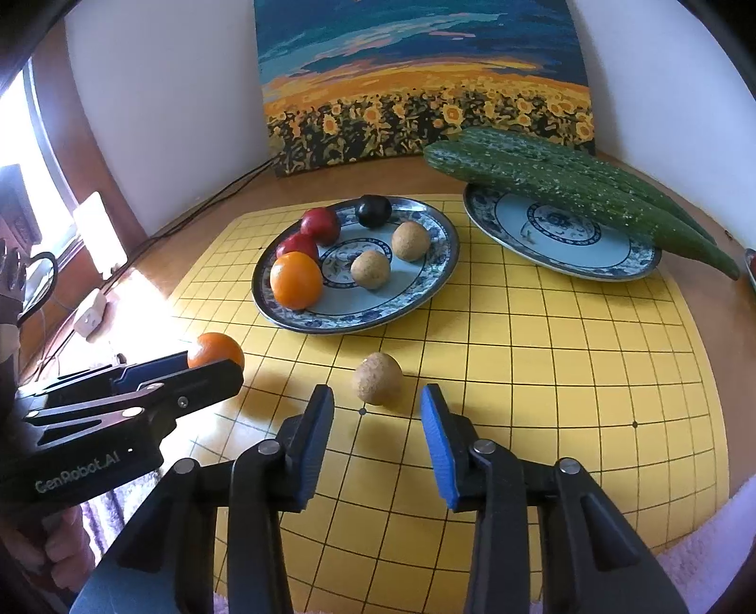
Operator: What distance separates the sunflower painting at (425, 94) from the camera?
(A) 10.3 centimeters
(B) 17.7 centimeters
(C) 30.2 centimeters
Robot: (C) 30.2 centimeters
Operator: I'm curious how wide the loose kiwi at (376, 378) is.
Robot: 2.2 centimeters.
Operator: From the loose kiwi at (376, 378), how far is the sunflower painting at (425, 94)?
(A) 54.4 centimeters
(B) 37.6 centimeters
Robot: (B) 37.6 centimeters
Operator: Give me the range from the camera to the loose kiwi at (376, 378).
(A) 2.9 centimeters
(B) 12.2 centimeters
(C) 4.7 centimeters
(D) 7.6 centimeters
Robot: (B) 12.2 centimeters
